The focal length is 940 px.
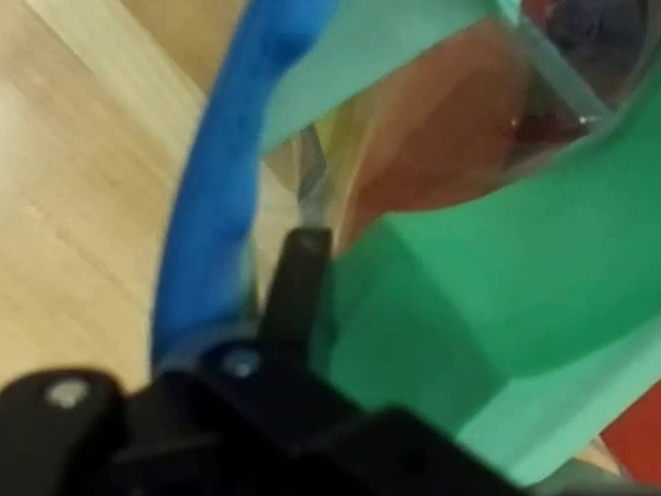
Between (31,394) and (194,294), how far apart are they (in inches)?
1.11

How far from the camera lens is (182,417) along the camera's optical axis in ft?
0.379

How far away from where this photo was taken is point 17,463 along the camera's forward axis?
100 millimetres

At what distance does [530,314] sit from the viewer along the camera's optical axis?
158 millimetres

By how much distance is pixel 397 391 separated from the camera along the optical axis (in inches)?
6.38

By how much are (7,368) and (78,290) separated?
0.155 feet

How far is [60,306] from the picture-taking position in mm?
408

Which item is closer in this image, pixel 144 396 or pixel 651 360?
pixel 144 396

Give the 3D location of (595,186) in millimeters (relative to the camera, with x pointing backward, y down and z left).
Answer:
(-167, -11, -48)

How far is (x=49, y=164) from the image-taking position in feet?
1.249

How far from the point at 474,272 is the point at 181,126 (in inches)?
9.37

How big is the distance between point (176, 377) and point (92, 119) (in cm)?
27.1

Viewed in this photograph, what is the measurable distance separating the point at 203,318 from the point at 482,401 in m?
0.049

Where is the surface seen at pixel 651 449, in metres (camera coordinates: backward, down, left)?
(-0.200, 0.043, -0.069)

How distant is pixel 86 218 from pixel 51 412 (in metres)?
0.295

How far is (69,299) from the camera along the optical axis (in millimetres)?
407

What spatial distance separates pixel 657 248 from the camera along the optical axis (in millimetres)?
160

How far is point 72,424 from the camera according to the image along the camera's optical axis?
0.343 feet

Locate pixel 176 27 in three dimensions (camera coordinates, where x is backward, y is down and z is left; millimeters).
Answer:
(-360, -84, 58)
